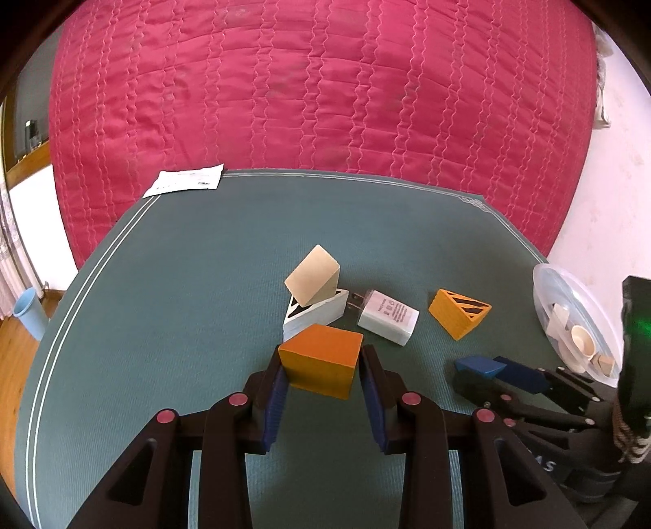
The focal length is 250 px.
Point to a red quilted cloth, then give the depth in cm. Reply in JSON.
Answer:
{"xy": [326, 81], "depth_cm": 36.6}

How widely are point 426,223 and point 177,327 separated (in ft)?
1.194

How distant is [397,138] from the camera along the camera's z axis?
455 mm

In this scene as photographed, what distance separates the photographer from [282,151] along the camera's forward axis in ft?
1.476

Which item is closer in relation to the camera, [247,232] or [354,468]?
[354,468]

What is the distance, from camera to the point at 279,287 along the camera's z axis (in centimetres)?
22.7

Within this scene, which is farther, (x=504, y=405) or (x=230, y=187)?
(x=230, y=187)

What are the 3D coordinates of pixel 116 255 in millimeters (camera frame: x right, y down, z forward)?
(-264, -38, 229)

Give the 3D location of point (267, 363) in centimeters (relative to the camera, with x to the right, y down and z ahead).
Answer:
(-4.3, 5.5, 16.9)

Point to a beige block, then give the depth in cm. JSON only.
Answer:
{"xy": [312, 281], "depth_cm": 17.3}

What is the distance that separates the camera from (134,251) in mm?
239

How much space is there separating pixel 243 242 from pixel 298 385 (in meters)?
0.205

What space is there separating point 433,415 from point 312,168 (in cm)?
50.7

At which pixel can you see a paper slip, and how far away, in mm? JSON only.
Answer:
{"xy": [187, 183], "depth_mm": 374}

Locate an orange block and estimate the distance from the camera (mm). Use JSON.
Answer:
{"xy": [322, 361], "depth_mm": 97}

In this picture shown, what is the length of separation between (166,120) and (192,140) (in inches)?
3.27

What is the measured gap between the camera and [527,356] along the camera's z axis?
192 mm

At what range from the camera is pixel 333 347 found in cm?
10.7

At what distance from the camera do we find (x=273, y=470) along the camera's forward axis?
0.115 meters

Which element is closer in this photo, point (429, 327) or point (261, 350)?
point (261, 350)

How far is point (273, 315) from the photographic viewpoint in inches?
7.96

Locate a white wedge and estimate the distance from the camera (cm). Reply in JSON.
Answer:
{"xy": [315, 313], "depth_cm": 17.8}
